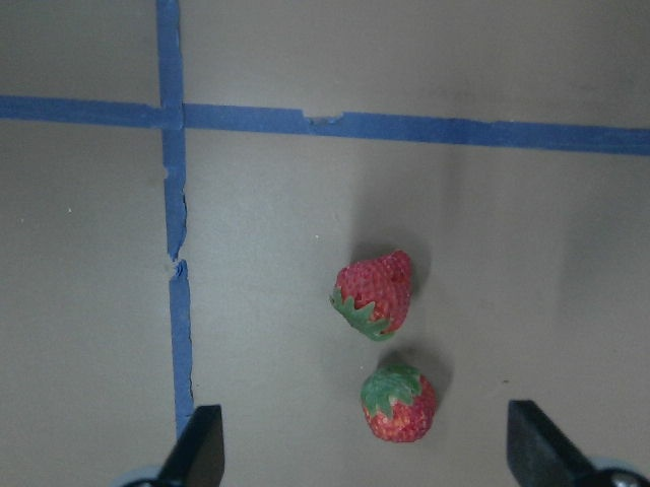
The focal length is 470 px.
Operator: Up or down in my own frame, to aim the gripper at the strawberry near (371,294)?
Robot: up
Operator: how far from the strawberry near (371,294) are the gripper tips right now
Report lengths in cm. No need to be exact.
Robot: 4
